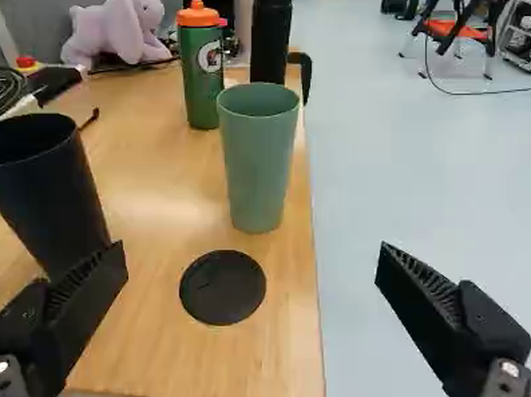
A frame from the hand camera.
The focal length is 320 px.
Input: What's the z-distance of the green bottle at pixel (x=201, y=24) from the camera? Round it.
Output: That's 20 inches.
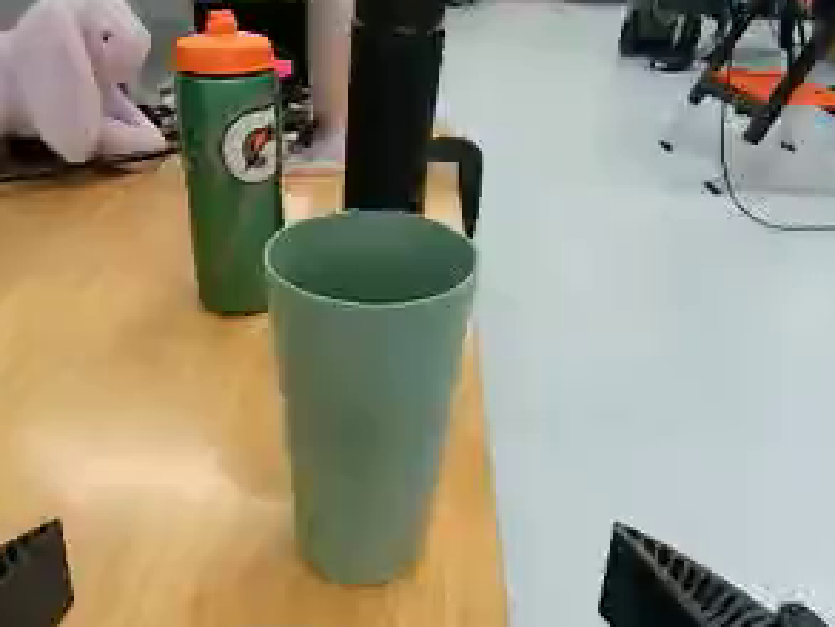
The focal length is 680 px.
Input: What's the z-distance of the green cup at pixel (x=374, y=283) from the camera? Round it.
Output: That's 13 inches.
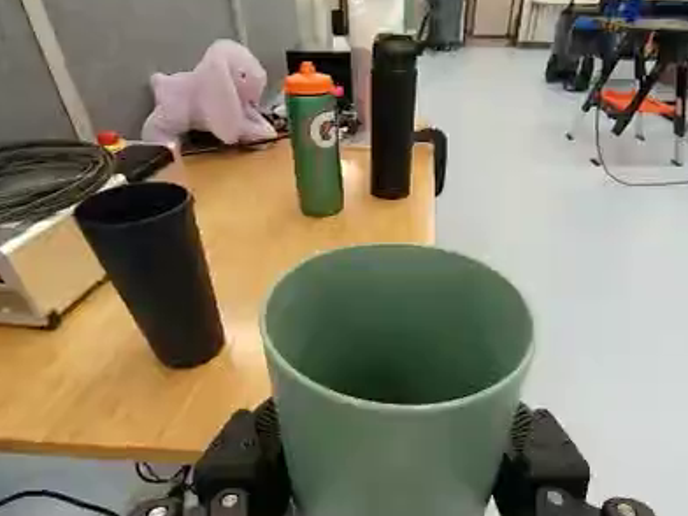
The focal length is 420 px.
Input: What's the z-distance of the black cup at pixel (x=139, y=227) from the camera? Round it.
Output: That's 13 inches.
